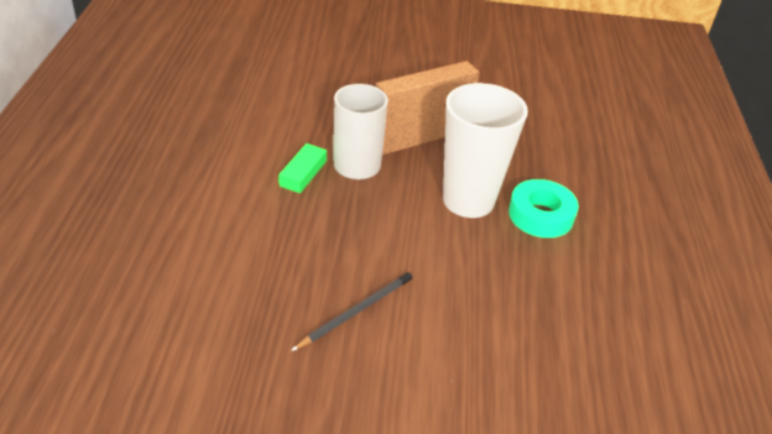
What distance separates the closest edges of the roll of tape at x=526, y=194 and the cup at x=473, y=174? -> around 1.3 cm
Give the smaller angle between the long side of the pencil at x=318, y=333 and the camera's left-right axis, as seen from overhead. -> around 42 deg
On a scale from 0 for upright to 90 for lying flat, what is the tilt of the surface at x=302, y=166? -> around 89 deg
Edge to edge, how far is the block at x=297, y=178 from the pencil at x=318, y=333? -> around 14.6 cm
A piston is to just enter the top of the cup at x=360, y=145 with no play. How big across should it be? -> around 4.7 cm
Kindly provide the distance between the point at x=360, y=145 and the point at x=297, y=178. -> around 7.0 cm
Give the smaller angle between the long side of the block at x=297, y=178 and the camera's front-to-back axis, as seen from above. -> around 20 deg
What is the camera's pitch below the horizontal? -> around 42 deg
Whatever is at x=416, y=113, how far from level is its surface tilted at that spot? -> around 90 deg
